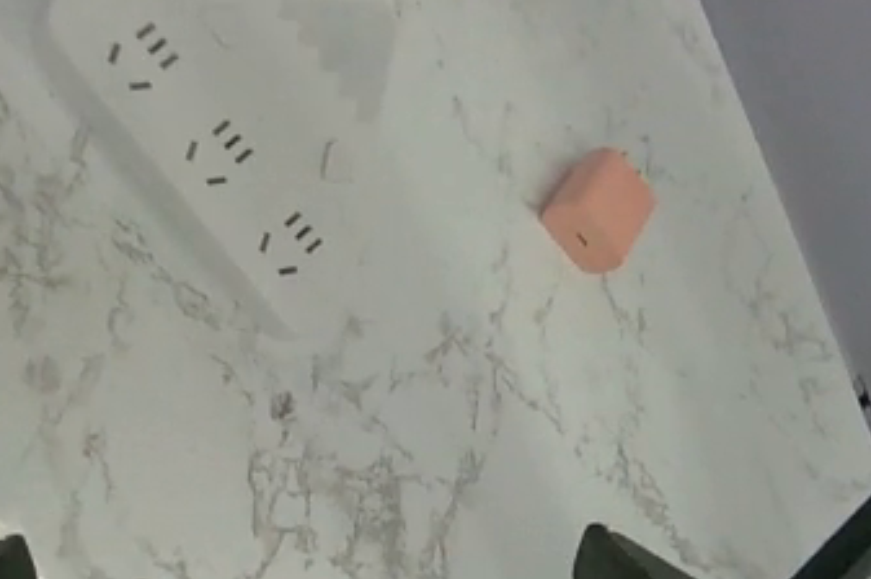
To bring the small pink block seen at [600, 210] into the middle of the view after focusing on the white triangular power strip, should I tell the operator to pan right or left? Right.
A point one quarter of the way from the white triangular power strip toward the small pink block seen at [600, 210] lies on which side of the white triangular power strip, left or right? Right.
